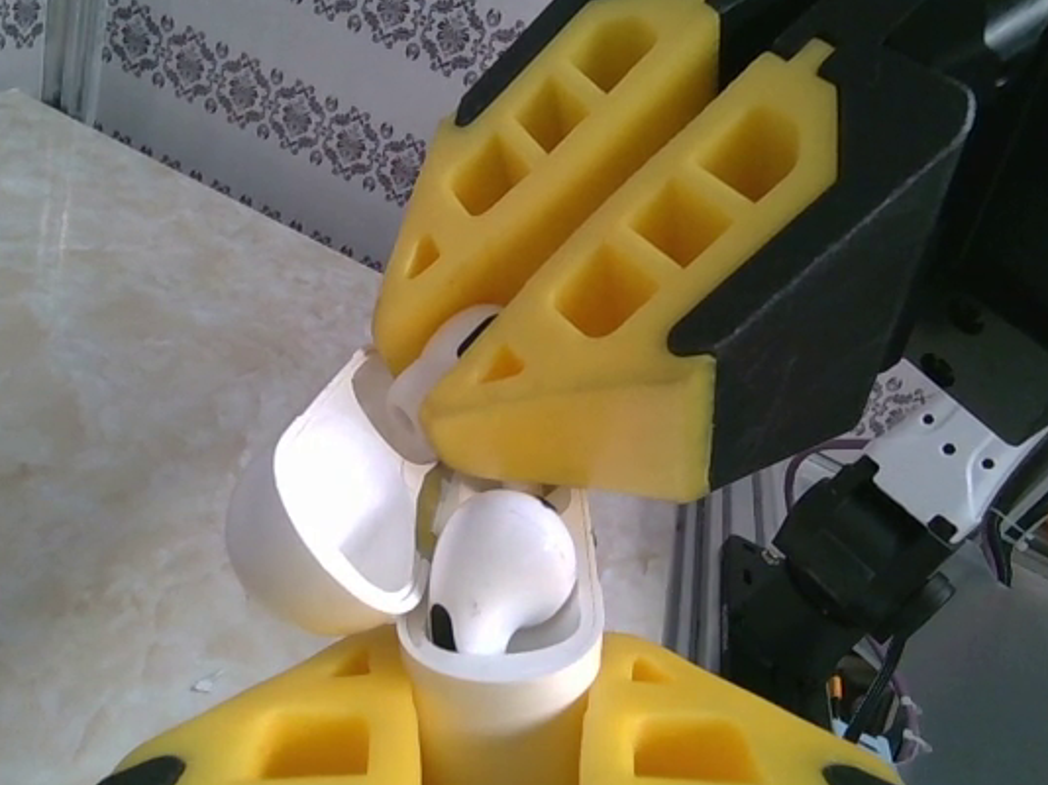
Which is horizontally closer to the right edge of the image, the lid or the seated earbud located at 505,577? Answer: The seated earbud
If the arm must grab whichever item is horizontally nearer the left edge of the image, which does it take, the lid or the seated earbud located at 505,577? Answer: The lid
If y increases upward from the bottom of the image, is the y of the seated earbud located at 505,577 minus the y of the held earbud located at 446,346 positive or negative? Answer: Negative
